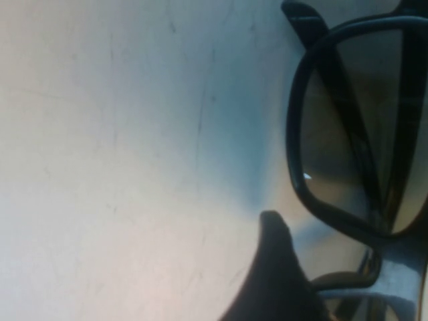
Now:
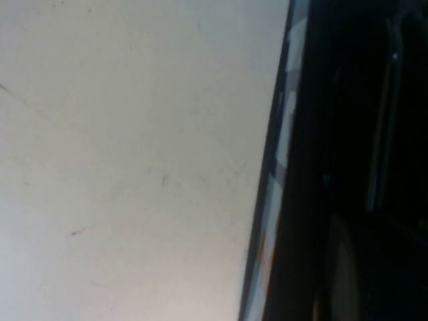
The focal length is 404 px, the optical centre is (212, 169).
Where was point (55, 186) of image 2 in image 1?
out of view
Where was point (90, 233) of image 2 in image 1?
out of view
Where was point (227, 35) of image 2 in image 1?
out of view
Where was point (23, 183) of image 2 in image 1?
out of view
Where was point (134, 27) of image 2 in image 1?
out of view
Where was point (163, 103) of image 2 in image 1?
out of view
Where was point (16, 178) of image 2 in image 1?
out of view
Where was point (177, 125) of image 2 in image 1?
out of view
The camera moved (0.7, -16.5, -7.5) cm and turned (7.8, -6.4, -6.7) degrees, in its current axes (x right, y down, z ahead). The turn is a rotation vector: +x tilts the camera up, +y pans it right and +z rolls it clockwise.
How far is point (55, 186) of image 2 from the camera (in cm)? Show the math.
Match in image 1: out of view, so can't triangulate
Depth ≈ 17.0 cm
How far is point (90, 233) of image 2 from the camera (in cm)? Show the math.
Match in image 1: out of view, so can't triangulate
Depth ≈ 17.3 cm
